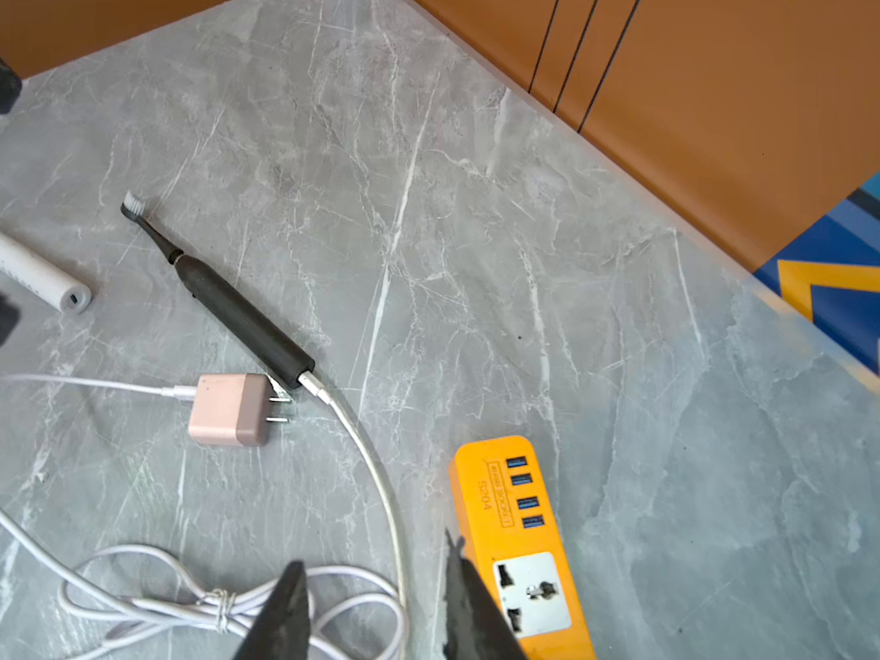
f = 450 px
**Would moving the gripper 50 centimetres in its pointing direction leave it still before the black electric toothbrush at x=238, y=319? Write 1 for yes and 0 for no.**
0

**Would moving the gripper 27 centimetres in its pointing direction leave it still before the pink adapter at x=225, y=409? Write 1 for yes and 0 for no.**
0

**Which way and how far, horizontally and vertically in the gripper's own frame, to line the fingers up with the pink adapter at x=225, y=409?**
left 10.1 centimetres and down 8.3 centimetres

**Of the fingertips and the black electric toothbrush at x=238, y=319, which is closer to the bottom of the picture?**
the fingertips

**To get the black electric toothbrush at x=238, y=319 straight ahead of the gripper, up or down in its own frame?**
down

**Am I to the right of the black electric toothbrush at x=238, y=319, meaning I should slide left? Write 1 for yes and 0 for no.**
1

